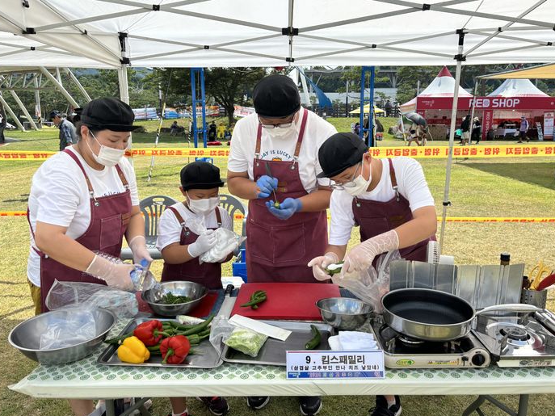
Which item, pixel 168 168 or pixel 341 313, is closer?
pixel 341 313

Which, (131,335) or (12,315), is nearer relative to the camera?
(131,335)

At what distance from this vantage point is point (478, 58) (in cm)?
529

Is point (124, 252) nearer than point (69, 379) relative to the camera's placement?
No

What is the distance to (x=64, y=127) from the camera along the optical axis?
956cm

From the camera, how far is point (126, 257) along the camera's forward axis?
137 inches

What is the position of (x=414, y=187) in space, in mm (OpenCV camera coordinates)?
(796, -117, 2259)

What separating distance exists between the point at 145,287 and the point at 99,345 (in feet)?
1.56

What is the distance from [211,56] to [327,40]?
1.67 metres

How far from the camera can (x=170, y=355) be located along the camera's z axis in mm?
1627

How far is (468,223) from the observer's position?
24.0 feet

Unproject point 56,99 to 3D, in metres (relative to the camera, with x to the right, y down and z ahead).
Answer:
(-27.76, -13.59, 49.02)

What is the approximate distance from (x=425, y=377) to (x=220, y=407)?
5.49ft

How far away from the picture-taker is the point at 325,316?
6.11 feet

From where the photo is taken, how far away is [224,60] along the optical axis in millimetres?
5484

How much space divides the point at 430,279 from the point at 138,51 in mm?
4788

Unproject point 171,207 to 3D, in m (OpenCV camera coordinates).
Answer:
(-0.75, -0.01, 2.79)

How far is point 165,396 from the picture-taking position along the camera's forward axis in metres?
1.54

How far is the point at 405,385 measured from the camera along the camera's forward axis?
4.98ft

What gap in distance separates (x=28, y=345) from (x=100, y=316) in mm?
302

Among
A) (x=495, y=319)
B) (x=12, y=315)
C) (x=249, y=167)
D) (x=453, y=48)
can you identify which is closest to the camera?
(x=495, y=319)

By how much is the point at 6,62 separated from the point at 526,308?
735 centimetres

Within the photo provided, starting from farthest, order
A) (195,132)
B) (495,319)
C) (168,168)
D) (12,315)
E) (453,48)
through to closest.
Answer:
(168,168)
(195,132)
(453,48)
(12,315)
(495,319)
